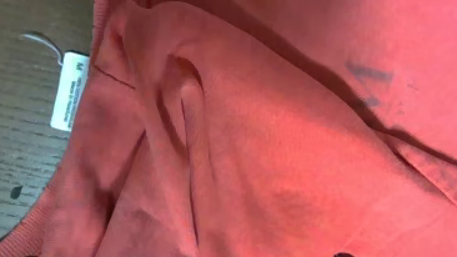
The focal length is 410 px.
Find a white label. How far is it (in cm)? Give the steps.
Position in the image: (75, 61)
Edges: (62, 130), (78, 54)
Size in the image = √((78 - 62)² + (130 - 54)²) = 78 px
Actual size ≈ 3.2 cm
Distance from the camera = focal length × actual size / size in the image = 410 × 3.2 / 78 = 16.8 cm
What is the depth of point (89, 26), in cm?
16.2
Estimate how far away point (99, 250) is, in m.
0.171
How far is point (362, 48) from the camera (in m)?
0.173
